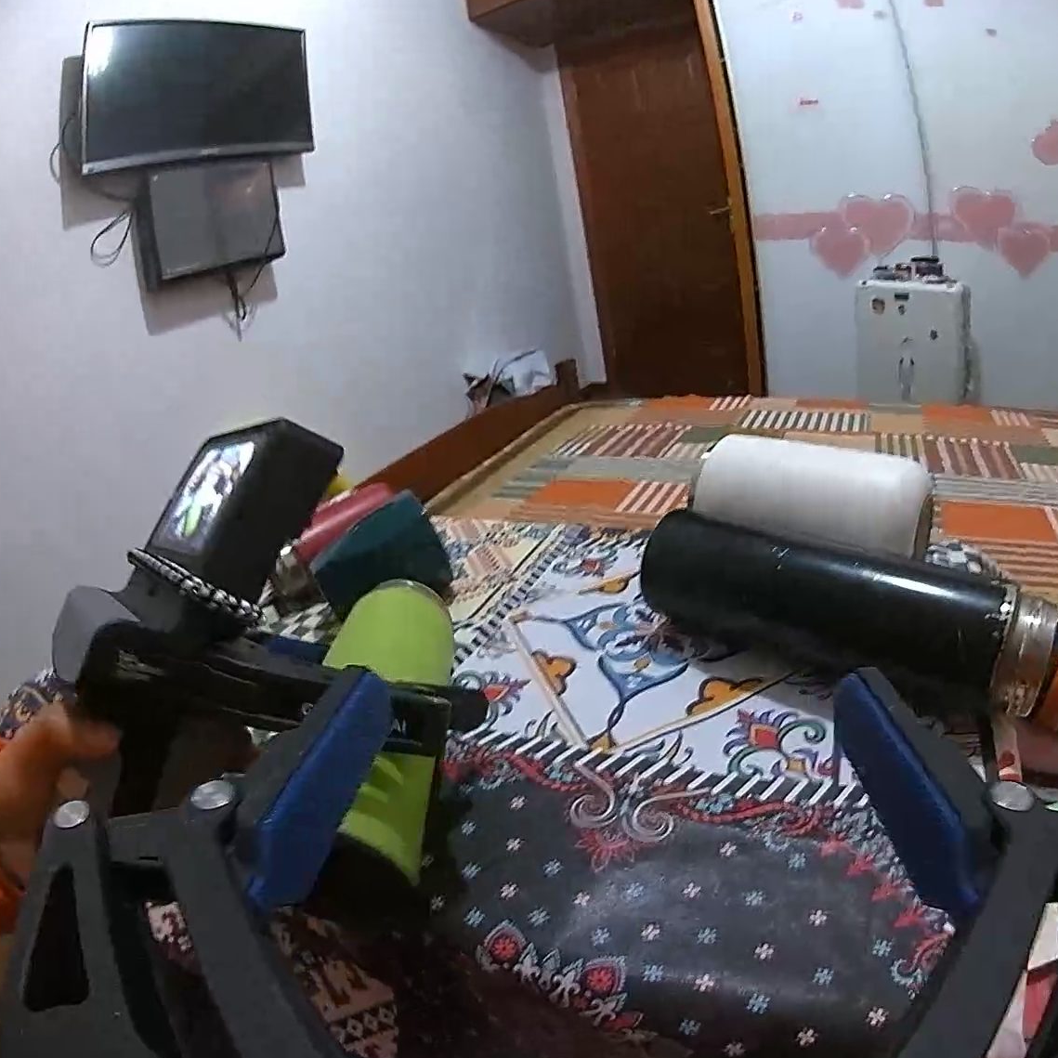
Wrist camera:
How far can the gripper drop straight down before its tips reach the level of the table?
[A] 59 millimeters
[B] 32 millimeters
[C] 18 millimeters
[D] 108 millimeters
[D]

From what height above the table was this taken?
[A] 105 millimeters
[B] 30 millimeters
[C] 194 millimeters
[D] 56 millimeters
[C]

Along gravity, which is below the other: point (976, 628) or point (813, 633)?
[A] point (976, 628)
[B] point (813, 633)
[B]

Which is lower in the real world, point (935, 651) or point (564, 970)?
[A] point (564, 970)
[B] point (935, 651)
[A]

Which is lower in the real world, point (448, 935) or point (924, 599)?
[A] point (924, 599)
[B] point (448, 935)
[B]

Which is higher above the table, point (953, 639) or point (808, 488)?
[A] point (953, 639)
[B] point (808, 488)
[B]

